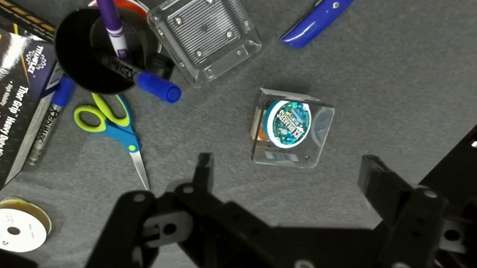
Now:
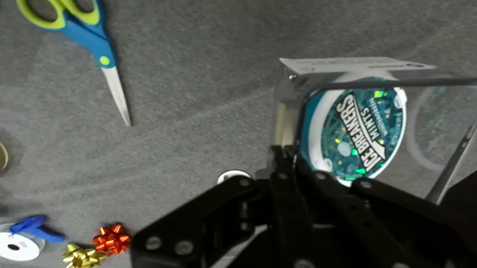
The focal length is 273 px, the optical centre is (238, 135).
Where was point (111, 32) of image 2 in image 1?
[136, 128]
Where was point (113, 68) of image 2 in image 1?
[137, 152]
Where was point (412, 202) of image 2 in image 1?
on the gripper
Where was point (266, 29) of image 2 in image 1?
[239, 114]
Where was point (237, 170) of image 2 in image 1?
hidden
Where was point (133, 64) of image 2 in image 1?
[150, 146]
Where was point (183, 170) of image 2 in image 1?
hidden
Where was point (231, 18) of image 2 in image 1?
[215, 110]
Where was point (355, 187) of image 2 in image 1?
on the gripper
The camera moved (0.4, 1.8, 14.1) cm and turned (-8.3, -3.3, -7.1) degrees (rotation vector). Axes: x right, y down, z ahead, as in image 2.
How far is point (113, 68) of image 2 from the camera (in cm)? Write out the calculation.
Match in image 1: (137, 152)
Lens distortion: small
Without the rotation = (137, 152) rotated by (8.3, 3.3, 7.1) degrees = (155, 101)
Disparity in x = 155 - 113 = 42 px
Pixels from centre = 155 - 238 = -83 px
Depth = (focal length * move right - pixels from centre * move ahead) / disparity = (273 * 0.4 - (-83) * 14.1) / 42 = (109.2 - (-1170.3)) / 42 = 1279.5 / 42 = 30.5 cm
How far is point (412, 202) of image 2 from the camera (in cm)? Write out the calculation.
Match in image 1: it moves with the camera, so can't triangulate
Depth by eye ~ 10.8 cm
